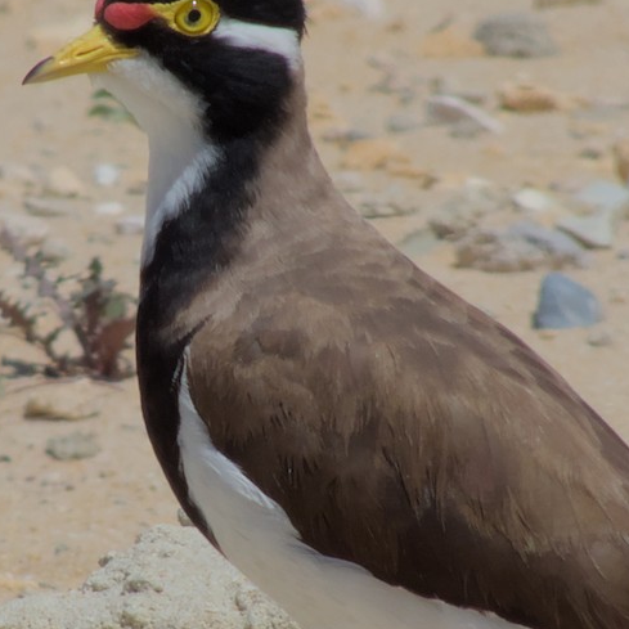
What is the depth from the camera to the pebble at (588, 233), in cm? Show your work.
Edge pixels: (558, 228), (614, 224)
Actual size across the view: about 23.7 cm
Apparent size = sqrt((614 - 558)^2 + (228 - 224)^2) = 56 px
Focal length: about 4100 px
Depth = focal length * actual size / apparent size = 4100 * 23.7 / 56 = 1735.2 cm
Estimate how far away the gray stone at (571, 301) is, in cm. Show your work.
Edge pixels: (533, 313), (603, 313)
Actual size across the view: about 27.4 cm
Apparent size = 603 - 533 = 70 px
Depth = focal length * actual size / apparent size = 4100 * 27.4 / 70 = 1604.9 cm
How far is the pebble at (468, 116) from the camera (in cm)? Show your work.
Edge pixels: (428, 100), (498, 133)
Actual size across the view: about 36.9 cm
Apparent size = sqrt((498 - 428)^2 + (133 - 100)^2) = 77 px
Depth = focal length * actual size / apparent size = 4100 * 36.9 / 77 = 1964.8 cm
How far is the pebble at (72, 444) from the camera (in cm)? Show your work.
Edge pixels: (45, 451), (98, 441)
Actual size across the view: about 19.2 cm
Apparent size = sqrt((98 - 45)^2 + (451 - 441)^2) = 54 px
Depth = focal length * actual size / apparent size = 4100 * 19.2 / 54 = 1457.8 cm
